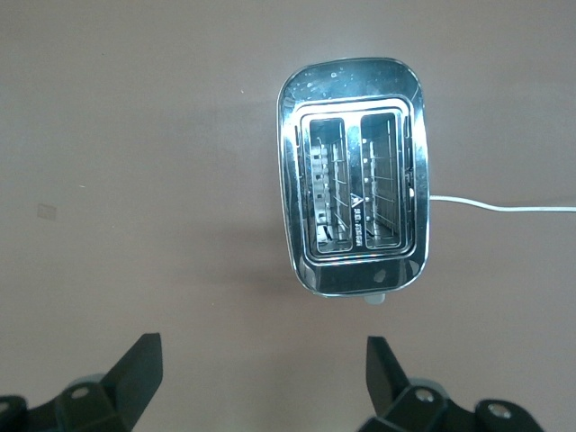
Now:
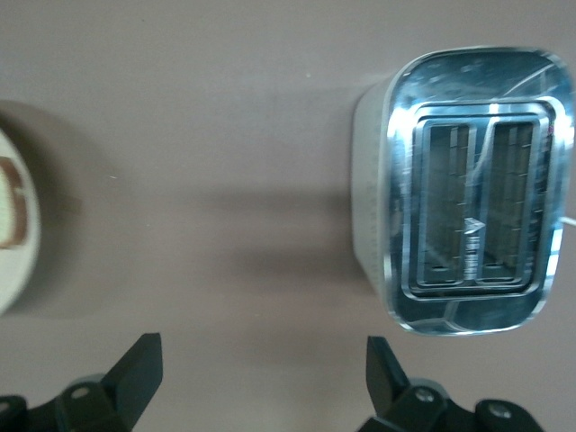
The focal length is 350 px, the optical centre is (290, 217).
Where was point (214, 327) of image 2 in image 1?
[176, 316]
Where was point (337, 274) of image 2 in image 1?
[281, 263]
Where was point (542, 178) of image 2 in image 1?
[409, 159]
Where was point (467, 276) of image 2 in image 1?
[356, 243]
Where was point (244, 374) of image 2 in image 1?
[205, 360]
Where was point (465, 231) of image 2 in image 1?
[351, 205]
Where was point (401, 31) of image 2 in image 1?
[318, 50]
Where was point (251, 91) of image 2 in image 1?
[195, 107]
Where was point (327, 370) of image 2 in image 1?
[280, 353]
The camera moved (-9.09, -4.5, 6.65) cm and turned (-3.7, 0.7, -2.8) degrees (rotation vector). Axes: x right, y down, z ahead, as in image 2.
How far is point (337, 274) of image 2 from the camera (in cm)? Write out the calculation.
Same point in image 1: (281, 263)
Lens distortion: small
Corrected for the turn = (281, 263) rotated by (3.7, -0.7, 2.8) degrees = (275, 240)
Shift in x = 275 - 337 = -62 px
Pixels from centre = 275 - 290 = -15 px
Depth = (focal length · move right - pixels from centre · move ahead) / shift = (350 · (-9.09) - (-15) · 6.65) / (-62) = (-3181.5 - (-99.75)) / (-62) = -3081.75 / (-62) = 49.7 cm
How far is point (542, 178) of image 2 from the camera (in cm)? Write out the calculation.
Same point in image 1: (409, 159)
Lens distortion: small
Corrected for the turn = (409, 159) rotated by (3.7, -0.7, 2.8) degrees = (409, 142)
Shift in x = 409 - 542 = -133 px
Pixels from centre = 409 - 290 = 119 px
Depth = (focal length · move right - pixels from centre · move ahead) / shift = (350 · (-9.09) - 119 · 6.65) / (-133) = (-3181.5 - 791.35) / (-133) = -3972.85 / (-133) = 29.9 cm
